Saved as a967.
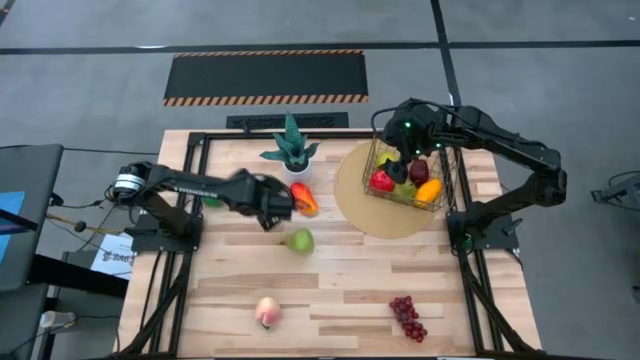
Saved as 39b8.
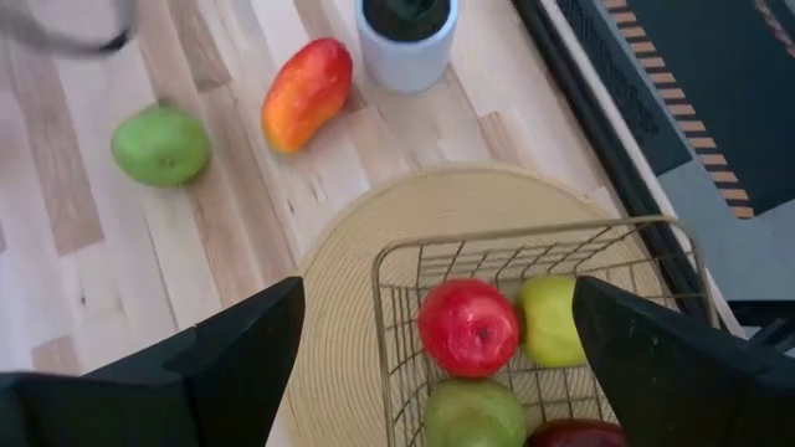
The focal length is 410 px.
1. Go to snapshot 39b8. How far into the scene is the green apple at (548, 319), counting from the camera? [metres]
0.314
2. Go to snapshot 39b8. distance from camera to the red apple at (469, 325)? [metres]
0.307
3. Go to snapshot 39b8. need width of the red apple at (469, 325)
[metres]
0.078
